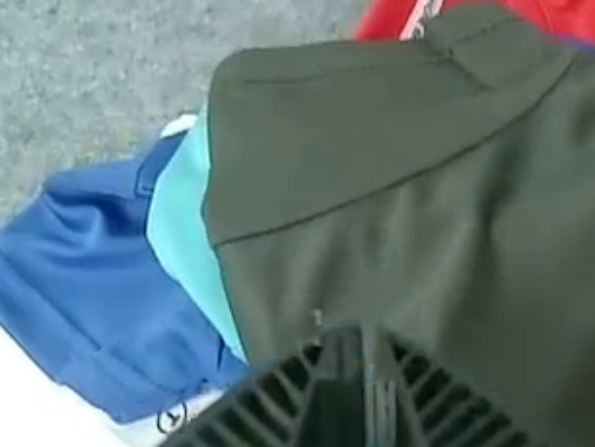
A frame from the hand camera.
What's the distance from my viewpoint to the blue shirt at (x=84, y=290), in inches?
roughly 12.6 inches
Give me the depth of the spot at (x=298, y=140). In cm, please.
roughly 27.3 centimeters
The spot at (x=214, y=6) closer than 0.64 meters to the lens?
yes
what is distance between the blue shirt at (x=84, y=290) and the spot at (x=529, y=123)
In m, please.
roughly 0.164 meters
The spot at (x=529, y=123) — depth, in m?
roughly 0.266 meters
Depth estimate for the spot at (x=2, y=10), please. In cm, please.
roughly 41.1 centimeters
